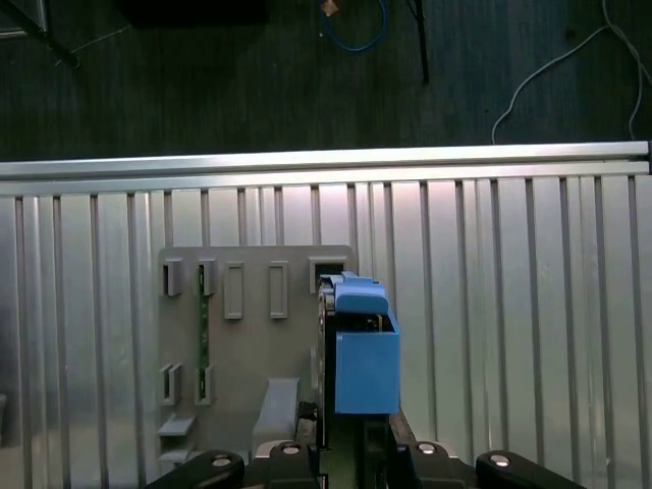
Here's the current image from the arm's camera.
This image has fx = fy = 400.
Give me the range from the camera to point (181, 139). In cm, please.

123.9

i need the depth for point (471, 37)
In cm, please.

128.3

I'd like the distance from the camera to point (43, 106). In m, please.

1.230

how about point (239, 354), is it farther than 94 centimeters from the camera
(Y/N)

N

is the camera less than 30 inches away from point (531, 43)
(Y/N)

N

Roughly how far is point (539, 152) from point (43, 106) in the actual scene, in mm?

1401

